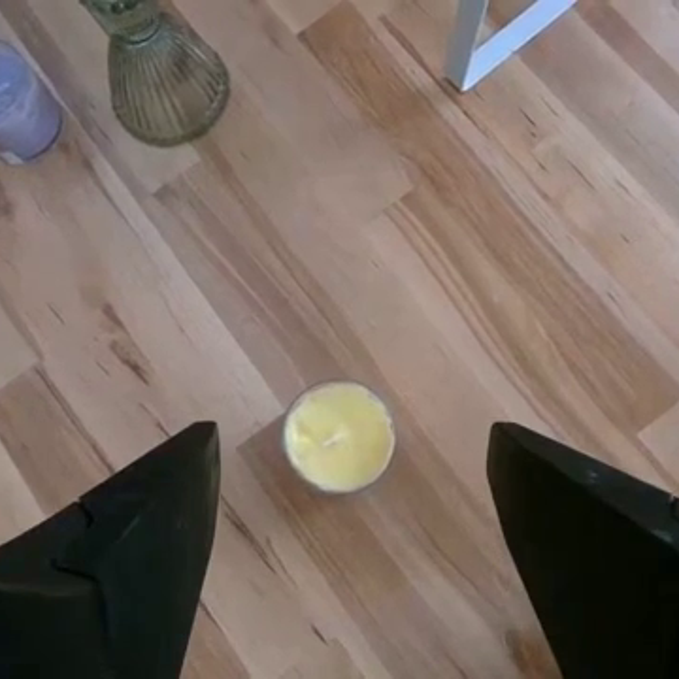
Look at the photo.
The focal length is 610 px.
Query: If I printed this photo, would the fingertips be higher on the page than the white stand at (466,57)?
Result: no
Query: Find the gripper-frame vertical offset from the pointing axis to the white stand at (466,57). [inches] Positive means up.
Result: +3.3
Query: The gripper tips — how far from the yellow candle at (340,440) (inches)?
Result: 6.7
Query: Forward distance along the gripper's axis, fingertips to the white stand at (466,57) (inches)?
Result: 9.9
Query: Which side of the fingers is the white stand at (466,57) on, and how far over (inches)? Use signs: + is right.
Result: +2.8
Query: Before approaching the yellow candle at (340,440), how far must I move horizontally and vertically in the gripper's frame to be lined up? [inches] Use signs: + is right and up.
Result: (+0.1, -3.3)
